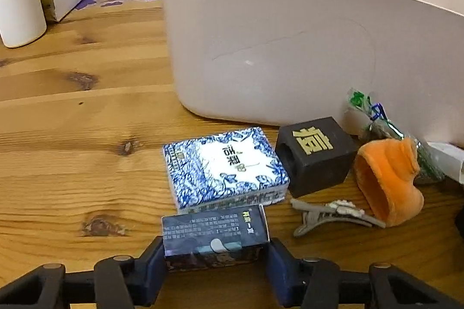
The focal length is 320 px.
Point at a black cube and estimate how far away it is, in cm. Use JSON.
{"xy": [317, 156], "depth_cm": 17.4}
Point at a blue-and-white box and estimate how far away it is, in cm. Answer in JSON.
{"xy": [224, 173], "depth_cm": 17.6}
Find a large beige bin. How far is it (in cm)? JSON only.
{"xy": [326, 45], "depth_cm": 16.4}
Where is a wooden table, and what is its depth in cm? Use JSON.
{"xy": [23, 153], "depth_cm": 21.5}
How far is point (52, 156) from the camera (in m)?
0.21
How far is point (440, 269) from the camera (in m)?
0.16
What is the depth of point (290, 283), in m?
0.10
